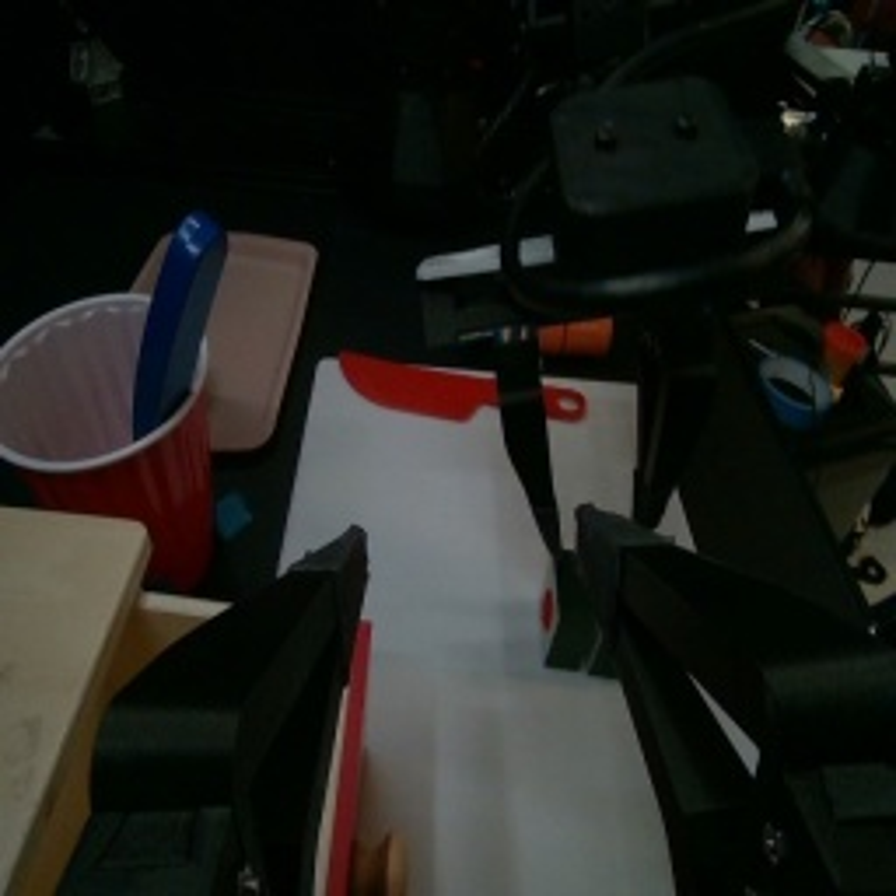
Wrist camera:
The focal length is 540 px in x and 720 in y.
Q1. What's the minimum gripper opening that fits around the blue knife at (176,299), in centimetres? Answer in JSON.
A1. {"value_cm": 2.2}

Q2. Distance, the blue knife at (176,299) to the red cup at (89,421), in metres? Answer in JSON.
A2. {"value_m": 0.131}

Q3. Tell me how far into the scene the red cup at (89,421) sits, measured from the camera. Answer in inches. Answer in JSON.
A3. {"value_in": 11.4}

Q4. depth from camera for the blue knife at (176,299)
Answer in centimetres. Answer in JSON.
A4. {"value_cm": 20.2}

